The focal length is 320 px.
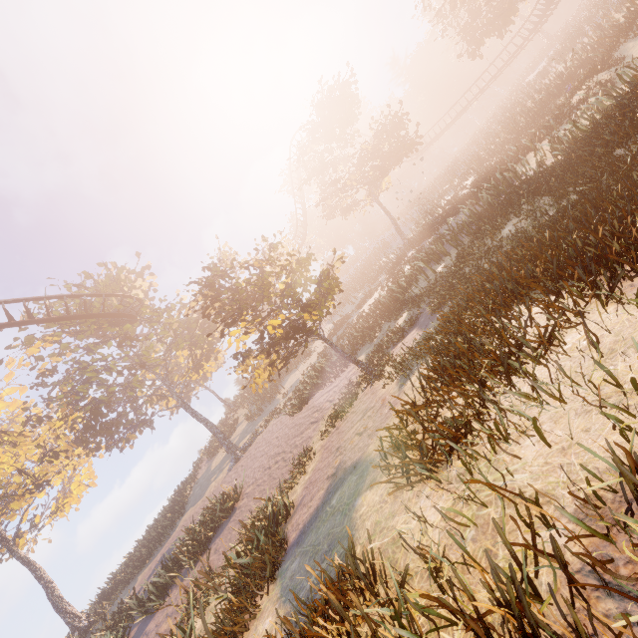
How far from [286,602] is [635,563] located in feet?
16.0

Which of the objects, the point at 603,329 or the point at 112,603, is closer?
the point at 603,329

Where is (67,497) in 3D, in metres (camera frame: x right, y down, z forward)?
(-23.80, 16.92, 30.16)

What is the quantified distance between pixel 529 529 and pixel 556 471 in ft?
1.55

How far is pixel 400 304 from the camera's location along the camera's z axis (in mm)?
16188

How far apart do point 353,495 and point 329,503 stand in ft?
3.86

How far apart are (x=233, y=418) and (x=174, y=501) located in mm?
9826

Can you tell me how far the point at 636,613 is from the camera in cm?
146

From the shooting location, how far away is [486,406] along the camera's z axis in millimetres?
3506

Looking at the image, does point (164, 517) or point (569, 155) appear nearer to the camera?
point (569, 155)

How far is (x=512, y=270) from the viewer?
18.6 ft

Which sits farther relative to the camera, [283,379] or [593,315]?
[283,379]

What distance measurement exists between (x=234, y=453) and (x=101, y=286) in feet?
55.0

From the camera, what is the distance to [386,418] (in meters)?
6.88

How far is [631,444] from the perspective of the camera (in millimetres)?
1782

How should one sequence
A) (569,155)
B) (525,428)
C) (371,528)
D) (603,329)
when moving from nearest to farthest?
(525,428)
(603,329)
(371,528)
(569,155)

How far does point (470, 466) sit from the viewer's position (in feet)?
9.86

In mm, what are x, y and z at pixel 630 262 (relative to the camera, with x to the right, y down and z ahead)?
(3365, -608, 3445)

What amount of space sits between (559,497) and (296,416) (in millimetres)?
16653

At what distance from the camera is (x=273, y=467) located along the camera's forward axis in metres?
14.4

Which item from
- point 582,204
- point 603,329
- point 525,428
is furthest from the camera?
point 582,204

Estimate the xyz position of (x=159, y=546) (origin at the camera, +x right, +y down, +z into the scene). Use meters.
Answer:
(-11.82, 16.94, 23.72)

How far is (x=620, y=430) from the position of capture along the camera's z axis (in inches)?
78.5
